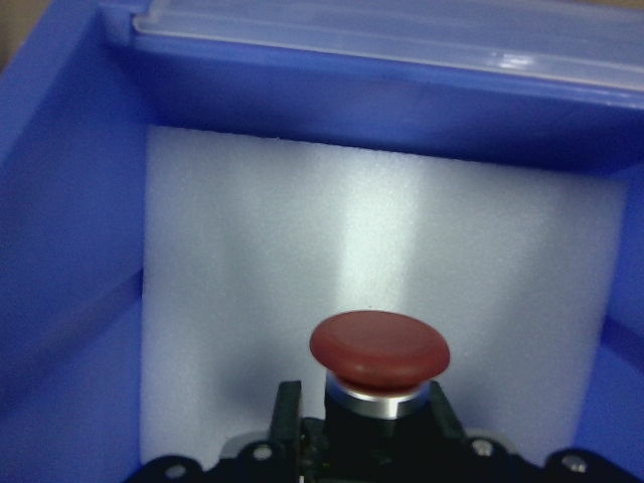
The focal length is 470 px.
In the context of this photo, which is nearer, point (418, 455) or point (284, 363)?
point (418, 455)

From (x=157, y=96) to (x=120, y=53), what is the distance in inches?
0.82

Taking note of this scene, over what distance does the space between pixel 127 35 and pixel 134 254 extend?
72mm

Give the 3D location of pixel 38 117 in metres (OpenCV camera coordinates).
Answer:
(-0.061, -0.027, 0.100)

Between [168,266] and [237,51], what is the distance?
0.275ft

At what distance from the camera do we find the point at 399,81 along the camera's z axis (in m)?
0.13

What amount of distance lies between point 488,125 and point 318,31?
0.06 metres

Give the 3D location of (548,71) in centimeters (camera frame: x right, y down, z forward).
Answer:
(6.1, -4.6, 12.8)

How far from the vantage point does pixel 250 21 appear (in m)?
0.13

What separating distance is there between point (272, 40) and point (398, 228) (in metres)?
0.08

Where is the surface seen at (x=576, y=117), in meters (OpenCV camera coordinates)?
(0.074, -0.037, 0.138)

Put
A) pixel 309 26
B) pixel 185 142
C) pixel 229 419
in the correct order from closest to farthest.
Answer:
pixel 309 26 < pixel 185 142 < pixel 229 419

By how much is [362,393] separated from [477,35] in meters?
0.11

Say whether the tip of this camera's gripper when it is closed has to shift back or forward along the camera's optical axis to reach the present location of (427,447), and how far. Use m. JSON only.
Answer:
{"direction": "back", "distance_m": 0.028}

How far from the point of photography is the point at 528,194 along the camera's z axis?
17.0cm

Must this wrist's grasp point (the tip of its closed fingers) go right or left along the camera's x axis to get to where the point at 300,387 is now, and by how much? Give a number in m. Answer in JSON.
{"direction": "left", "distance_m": 0.019}

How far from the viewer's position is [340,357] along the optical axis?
133 millimetres

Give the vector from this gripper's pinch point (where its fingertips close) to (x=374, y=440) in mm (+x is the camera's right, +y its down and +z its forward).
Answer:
(2, -2, -30)

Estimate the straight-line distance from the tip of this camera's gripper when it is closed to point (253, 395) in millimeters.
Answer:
46

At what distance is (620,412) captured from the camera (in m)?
0.17

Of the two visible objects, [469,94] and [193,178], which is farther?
[193,178]

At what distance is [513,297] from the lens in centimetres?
17.7

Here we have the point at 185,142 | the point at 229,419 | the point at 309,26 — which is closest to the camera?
the point at 309,26

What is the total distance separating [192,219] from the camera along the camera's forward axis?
0.17m

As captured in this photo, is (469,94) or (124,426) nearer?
(469,94)

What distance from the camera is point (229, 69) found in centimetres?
13.0

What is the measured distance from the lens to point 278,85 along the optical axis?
0.445 ft
